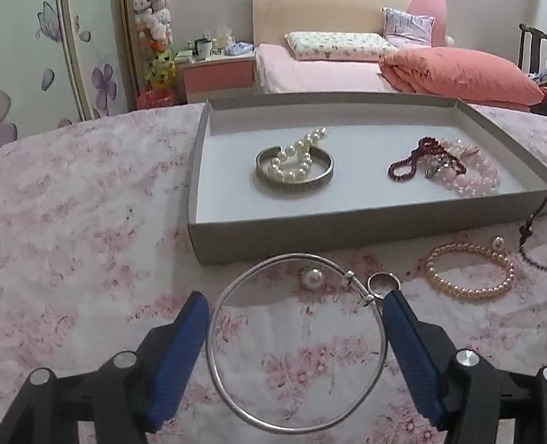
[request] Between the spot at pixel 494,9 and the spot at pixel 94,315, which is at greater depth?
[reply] From the camera's viewpoint, the farther of the spot at pixel 494,9 and the spot at pixel 94,315 is the spot at pixel 494,9.
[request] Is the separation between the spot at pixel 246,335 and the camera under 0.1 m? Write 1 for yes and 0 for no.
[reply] 0
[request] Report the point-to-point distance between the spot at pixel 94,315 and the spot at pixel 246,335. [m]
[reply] The Euclidean distance from the spot at pixel 94,315 to the spot at pixel 246,335 measures 0.098 m.
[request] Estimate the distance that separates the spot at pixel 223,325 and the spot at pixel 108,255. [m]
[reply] The 3D distance between the spot at pixel 223,325 and the spot at pixel 108,255 comes to 0.105 m.
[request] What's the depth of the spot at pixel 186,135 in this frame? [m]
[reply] As far as I can tell, the spot at pixel 186,135 is 0.338 m from the camera.
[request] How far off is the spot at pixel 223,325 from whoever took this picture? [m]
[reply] The distance from the camera to the spot at pixel 223,325 comes out to 0.167 m.
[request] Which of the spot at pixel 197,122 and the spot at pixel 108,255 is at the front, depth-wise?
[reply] When the spot at pixel 197,122 and the spot at pixel 108,255 are compared by distance to the camera, the closer is the spot at pixel 108,255.
